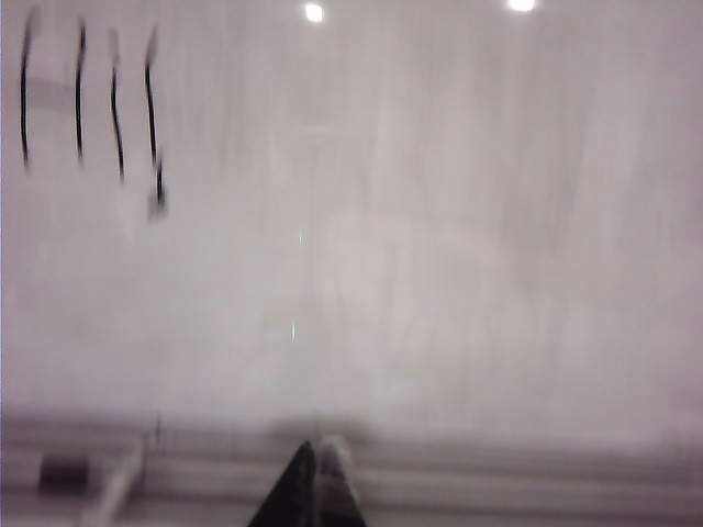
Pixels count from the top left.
pointing at the pale stick at 114,484: required horizontal and vertical move
Roughly is fine. Write numbers in words. Left: eighteen centimetres; down: twenty-seven centimetres.
Relative to my fingertips, how far to the side is the whiteboard at 417,242? Roughly is fine. Write numbers in words. Right: five centimetres.
